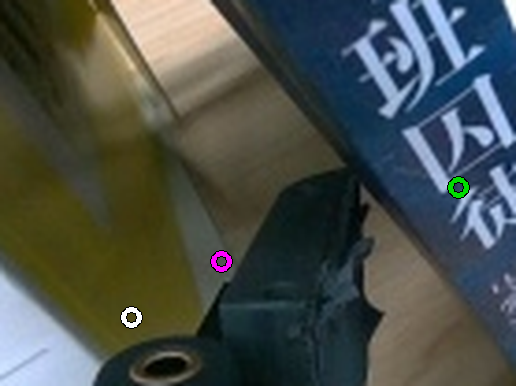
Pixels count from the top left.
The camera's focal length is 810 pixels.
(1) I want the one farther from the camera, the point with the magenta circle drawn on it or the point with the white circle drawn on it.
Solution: point with the magenta circle drawn on it
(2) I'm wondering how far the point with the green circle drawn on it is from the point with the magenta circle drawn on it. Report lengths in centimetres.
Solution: 11.5
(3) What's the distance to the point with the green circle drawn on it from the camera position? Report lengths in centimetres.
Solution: 7.9
